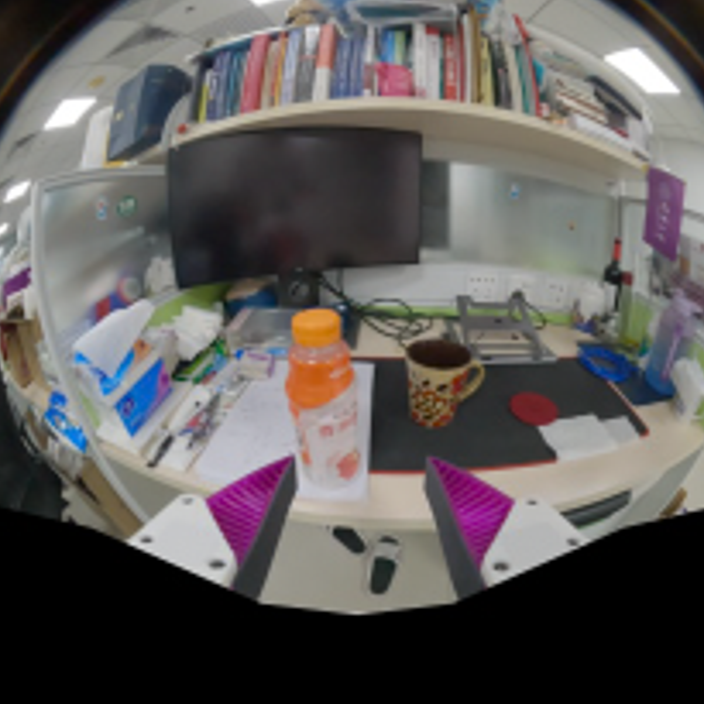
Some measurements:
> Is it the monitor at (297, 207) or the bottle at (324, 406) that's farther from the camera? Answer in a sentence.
In terms of distance to the camera, between the monitor at (297, 207) and the bottle at (324, 406) the larger belongs to the monitor.
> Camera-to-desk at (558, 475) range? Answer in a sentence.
Judging by eye, the desk at (558, 475) is 28.7 cm from the camera.
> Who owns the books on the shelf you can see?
I can't tell from the photo
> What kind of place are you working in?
An office cubicle
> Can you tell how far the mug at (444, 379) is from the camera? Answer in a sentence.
Judging by eye, the mug at (444, 379) is 35.1 cm from the camera.
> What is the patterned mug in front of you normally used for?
Drinking hot beverages
